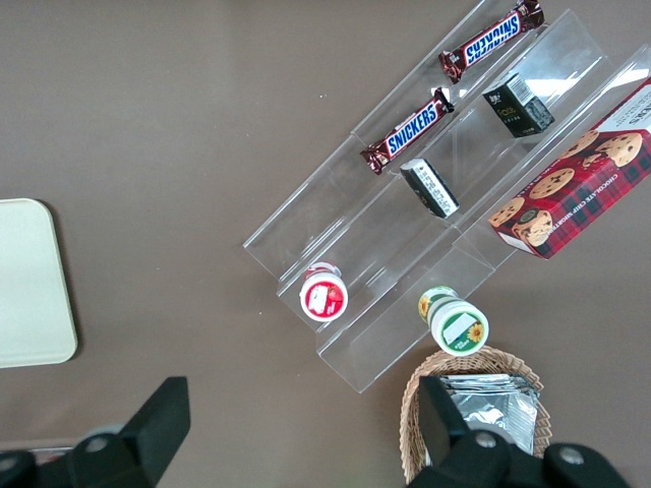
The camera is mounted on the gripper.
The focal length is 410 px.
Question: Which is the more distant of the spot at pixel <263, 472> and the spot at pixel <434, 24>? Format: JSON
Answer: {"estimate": "spot at pixel <263, 472>"}

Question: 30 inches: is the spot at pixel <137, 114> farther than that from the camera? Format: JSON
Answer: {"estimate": false}

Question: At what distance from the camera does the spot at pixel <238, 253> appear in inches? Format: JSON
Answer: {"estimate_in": 24}

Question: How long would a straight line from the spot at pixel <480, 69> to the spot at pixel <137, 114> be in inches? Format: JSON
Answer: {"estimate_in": 19}

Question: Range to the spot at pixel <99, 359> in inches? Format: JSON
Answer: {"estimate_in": 25}

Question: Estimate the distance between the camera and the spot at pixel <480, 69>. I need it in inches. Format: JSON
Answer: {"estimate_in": 22}

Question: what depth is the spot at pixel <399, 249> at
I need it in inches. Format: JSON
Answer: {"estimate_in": 24}

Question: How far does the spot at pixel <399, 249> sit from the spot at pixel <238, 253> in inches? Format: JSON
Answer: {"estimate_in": 10}

